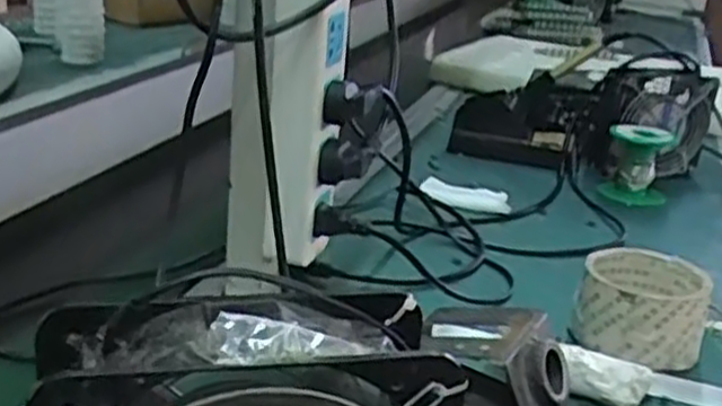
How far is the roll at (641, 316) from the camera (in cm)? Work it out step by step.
Edge pixels: (577, 290), (707, 321)
True size ~ 9.4 cm
Size in the image = sqrt((707 - 577)**2 + (321 - 290)**2) = 134 px
Focal length ~ 860 px
Depth = focal length * true size / size in the image = 860 * 9.4 / 134 = 60.3 cm
